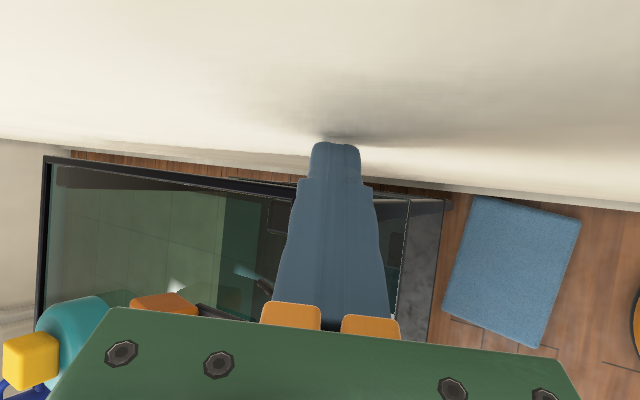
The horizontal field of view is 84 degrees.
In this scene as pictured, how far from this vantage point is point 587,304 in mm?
896

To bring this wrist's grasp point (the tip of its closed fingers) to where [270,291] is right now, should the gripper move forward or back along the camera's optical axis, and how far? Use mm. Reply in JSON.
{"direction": "forward", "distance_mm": 100}

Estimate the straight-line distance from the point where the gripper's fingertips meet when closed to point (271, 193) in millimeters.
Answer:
155

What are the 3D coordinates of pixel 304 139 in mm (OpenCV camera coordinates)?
(-8, -31, 184)

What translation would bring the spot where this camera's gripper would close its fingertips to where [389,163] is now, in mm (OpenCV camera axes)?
(55, -13, 149)

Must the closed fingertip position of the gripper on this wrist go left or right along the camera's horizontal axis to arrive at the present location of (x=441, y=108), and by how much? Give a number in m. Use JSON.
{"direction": "right", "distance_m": 0.021}

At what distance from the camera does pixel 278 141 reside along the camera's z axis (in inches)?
8.40

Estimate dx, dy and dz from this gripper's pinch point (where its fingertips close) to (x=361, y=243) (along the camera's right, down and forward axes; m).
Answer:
(0.005, 0.031, -0.066)

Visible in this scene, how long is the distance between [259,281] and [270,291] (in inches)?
0.94

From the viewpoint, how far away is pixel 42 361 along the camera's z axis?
0.394 metres

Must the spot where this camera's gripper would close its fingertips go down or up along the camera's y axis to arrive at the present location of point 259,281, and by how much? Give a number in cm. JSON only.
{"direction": "down", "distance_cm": 8.5}

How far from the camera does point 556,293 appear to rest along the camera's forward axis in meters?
0.910

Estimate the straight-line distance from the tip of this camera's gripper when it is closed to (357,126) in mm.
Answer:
47

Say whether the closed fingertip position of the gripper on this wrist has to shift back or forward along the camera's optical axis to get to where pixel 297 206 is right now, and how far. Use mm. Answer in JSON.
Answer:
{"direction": "back", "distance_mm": 53}

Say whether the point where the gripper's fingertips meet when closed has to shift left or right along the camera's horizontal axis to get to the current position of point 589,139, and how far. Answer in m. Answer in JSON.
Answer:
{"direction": "right", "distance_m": 0.068}

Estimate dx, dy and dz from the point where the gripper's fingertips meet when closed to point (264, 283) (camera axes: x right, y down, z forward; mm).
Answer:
(-51, 85, 115)

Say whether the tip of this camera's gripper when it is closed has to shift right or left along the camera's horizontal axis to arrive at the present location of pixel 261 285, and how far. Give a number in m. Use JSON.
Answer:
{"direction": "left", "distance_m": 0.053}

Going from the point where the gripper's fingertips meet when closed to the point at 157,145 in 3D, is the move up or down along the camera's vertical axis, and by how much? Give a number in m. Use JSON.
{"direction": "up", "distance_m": 0.056}
